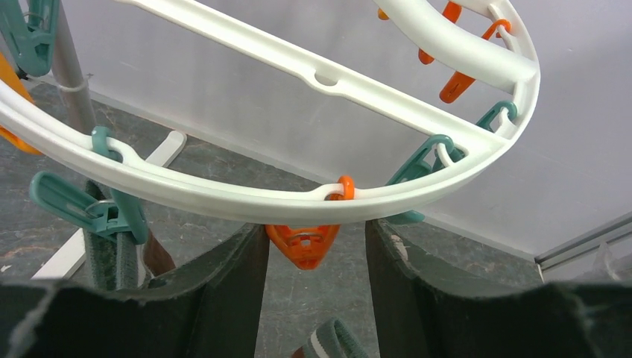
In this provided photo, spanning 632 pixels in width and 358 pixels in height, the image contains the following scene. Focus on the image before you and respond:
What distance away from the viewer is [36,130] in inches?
3.82

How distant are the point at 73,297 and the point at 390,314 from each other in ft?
0.261

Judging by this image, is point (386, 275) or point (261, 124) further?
point (261, 124)

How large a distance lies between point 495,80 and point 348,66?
346mm

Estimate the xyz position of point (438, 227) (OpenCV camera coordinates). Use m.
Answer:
(0.256, 0.103, 0.701)

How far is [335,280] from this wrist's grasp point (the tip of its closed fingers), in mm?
434

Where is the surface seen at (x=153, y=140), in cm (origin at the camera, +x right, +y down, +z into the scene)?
(-31.6, -7.4, 60.5)

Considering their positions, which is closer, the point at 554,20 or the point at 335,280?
the point at 554,20

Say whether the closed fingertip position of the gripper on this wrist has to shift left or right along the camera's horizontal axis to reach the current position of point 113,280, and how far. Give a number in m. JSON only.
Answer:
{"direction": "left", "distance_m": 0.086}

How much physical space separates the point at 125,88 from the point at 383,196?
0.670 metres

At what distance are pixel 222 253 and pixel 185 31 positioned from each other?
0.522 meters

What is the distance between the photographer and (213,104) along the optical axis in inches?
23.94

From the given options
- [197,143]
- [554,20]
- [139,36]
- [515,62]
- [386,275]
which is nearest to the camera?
[386,275]

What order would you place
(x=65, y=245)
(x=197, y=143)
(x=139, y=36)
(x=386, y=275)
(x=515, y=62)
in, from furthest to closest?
(x=197, y=143)
(x=139, y=36)
(x=65, y=245)
(x=515, y=62)
(x=386, y=275)

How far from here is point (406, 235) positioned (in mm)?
659

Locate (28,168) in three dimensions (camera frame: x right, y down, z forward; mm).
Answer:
(-460, -17, 502)

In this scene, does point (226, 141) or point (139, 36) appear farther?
point (226, 141)

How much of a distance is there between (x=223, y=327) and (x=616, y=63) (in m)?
0.578

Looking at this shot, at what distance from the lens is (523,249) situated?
0.736 m

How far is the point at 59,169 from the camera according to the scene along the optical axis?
51.5 centimetres

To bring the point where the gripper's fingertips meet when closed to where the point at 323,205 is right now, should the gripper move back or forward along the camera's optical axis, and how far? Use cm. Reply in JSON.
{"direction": "back", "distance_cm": 4.6}

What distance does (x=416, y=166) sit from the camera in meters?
0.141

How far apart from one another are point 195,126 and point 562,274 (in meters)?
0.855

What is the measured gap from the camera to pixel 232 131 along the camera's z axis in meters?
0.649

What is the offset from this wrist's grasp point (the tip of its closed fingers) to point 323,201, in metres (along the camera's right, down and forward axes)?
(0.003, -0.012, -0.044)

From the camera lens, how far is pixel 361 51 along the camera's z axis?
481 mm

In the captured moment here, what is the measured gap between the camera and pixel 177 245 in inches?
19.87
